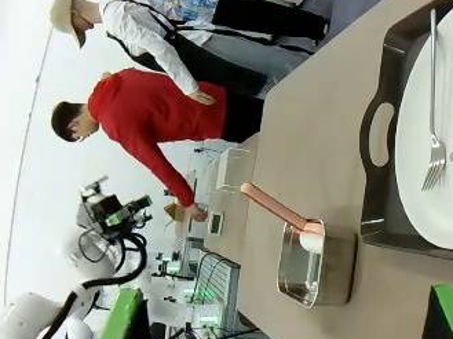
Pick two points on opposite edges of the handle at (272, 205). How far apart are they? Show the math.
Actual size: about 11.0 cm
Endpoints: (242, 185), (305, 227)
Size in pixels = sqrt((305 - 242)^2 + (227 - 185)^2) = 76 px
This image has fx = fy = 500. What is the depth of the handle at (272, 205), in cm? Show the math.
Distance = focal length * actual size / size in pixels = 500 * 11.0 / 76 = 72.4 cm
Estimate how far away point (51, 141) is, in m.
3.888
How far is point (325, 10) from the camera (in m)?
3.796
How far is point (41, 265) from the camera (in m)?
3.881
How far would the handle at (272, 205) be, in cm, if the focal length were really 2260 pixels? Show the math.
Distance = focal length * actual size / size in pixels = 2260 * 11.0 / 76 = 327.1 cm
